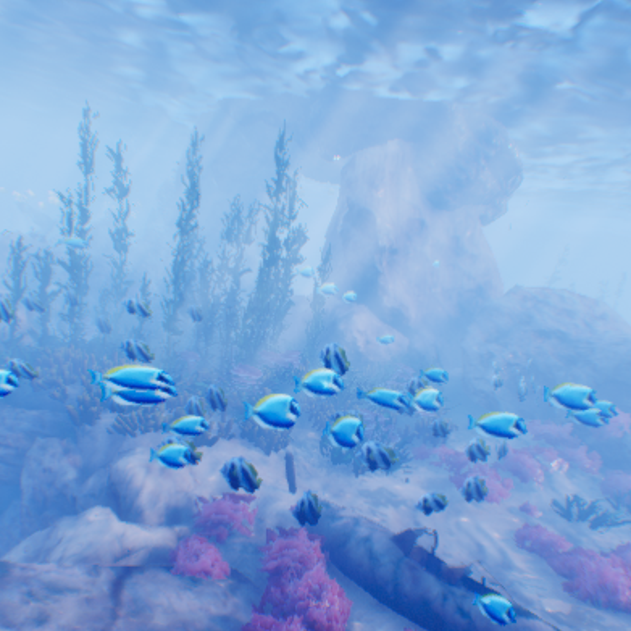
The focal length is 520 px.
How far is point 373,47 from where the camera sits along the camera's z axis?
20.4m

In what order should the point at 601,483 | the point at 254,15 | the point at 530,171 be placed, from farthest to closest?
the point at 530,171 > the point at 254,15 > the point at 601,483

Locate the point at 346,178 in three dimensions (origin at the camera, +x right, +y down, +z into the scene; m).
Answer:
(1.38, -5.92, 24.22)

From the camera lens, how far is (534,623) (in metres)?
6.54

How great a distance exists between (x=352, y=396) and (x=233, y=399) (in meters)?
4.09

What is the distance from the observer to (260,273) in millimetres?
16775

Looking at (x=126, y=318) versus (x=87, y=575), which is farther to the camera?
(x=126, y=318)

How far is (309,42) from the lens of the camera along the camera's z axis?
21.1 m

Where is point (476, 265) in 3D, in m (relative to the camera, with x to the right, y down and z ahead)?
(7.88, -2.26, 25.76)

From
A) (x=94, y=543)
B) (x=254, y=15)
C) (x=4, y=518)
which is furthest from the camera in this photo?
(x=254, y=15)

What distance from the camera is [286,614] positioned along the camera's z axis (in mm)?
6912

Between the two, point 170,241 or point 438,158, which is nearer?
point 438,158

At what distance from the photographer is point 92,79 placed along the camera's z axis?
113 ft

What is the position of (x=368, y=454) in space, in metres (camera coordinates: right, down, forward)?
(0.89, 2.34, 8.35)

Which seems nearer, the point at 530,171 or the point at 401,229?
the point at 401,229

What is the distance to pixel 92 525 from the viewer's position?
8.94 m

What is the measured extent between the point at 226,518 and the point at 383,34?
16.8 meters

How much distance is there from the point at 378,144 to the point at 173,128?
26910 millimetres

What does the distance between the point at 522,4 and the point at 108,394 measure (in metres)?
15.4

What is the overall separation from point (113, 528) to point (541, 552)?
9.00 meters

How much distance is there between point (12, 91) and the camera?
144 ft

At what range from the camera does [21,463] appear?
1234cm

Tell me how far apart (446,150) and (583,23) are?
9.89 meters
